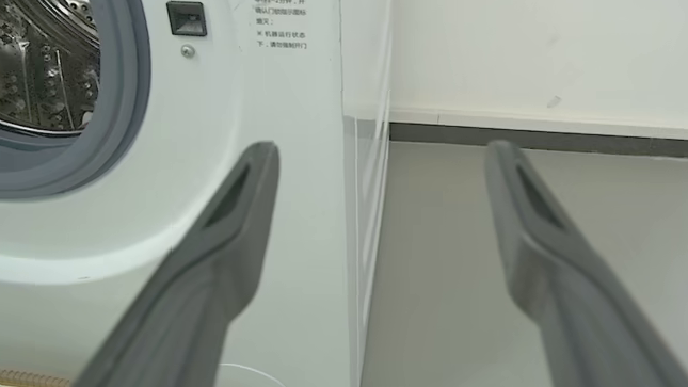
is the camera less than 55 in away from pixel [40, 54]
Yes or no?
yes
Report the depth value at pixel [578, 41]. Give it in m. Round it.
0.85 m
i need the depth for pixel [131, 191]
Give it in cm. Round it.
43 cm
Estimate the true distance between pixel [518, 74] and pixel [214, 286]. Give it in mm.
922 mm
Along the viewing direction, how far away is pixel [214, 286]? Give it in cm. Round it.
8 cm
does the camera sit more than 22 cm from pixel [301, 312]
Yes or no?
yes
